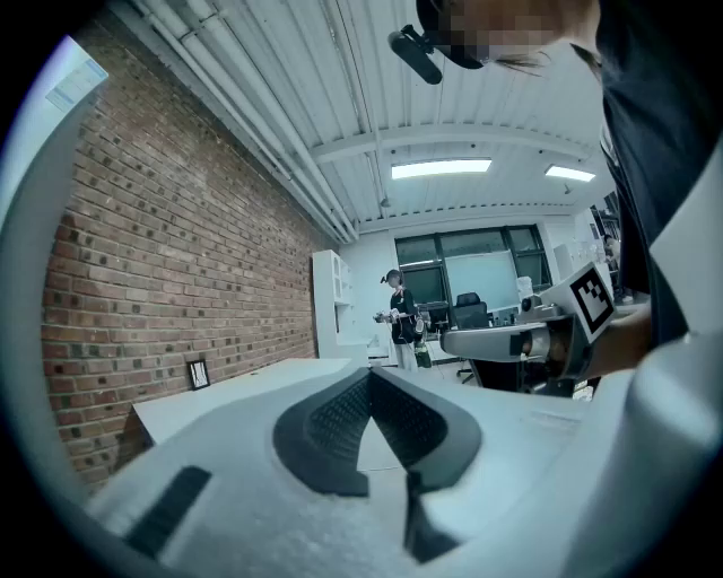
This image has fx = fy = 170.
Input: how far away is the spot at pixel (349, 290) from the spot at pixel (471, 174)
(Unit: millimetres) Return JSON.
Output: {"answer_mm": 2637}
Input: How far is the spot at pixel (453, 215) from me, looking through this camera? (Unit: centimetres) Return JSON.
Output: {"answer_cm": 292.6}
